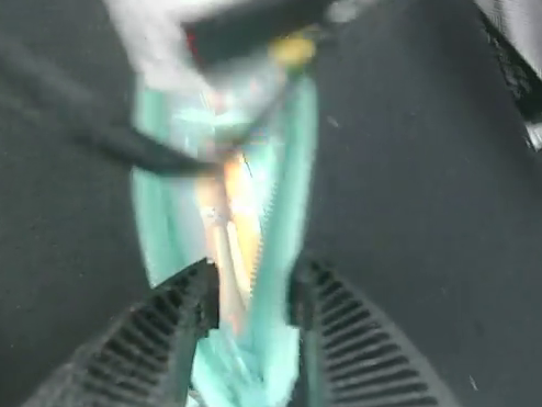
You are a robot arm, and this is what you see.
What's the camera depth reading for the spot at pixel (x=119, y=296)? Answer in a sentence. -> The camera depth at the spot at pixel (x=119, y=296) is 11.1 inches.
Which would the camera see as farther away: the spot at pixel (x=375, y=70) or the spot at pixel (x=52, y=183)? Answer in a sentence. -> For the spot at pixel (x=375, y=70) versus the spot at pixel (x=52, y=183), the deeper object is the spot at pixel (x=375, y=70).
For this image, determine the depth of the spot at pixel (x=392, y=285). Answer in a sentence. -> In this image, the depth of the spot at pixel (x=392, y=285) is roughly 14.2 inches.
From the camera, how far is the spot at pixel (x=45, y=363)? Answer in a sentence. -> The camera sees the spot at pixel (x=45, y=363) at a depth of 10.2 inches.
